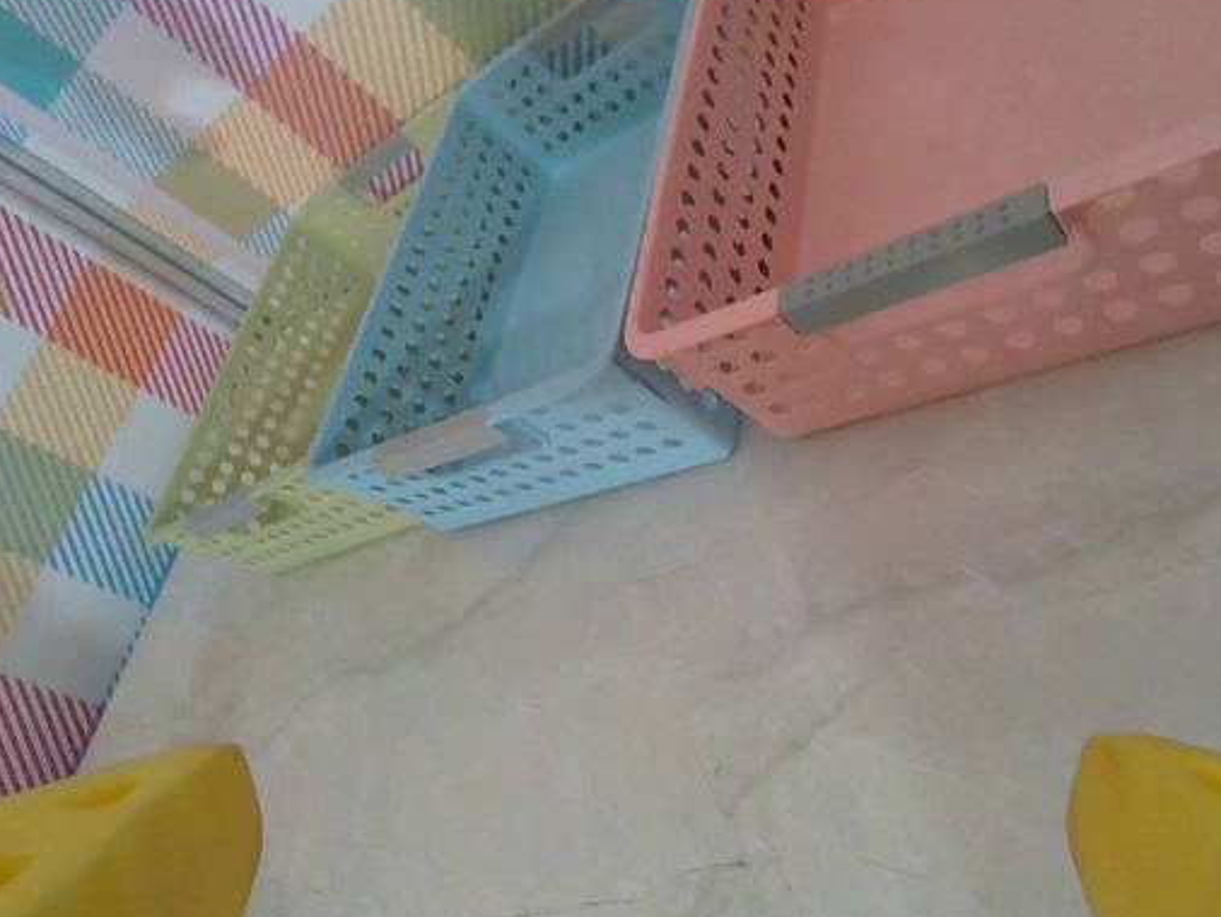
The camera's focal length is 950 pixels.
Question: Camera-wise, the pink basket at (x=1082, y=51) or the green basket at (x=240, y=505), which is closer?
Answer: The pink basket

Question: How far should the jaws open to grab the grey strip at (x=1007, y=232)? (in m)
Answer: 0.016m

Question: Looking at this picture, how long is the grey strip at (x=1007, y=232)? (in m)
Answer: 0.078m

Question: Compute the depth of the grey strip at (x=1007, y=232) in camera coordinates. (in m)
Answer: 0.234m

